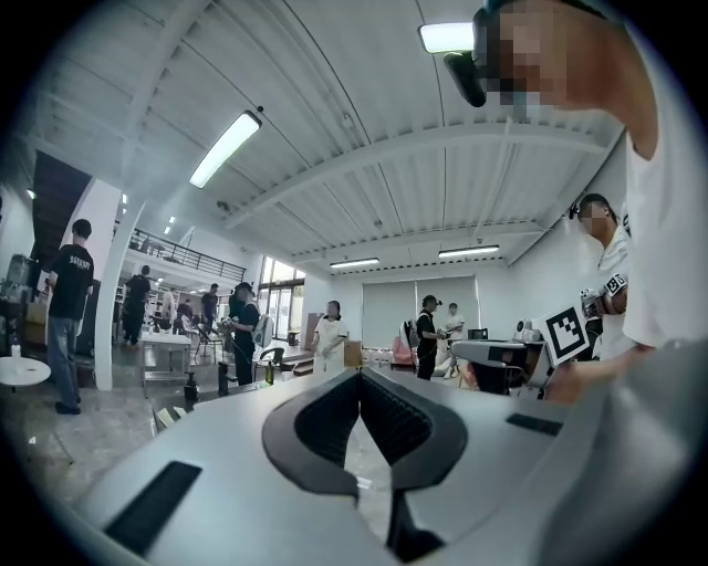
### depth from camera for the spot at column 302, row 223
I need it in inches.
109.0in from the camera.

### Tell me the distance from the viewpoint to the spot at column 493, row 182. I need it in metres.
Looks like 1.471m.

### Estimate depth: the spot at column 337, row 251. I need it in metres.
About 3.640m.

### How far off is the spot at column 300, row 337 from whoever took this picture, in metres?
Close to 5.561m.

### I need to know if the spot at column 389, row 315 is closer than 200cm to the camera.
No

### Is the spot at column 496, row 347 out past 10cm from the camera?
Yes

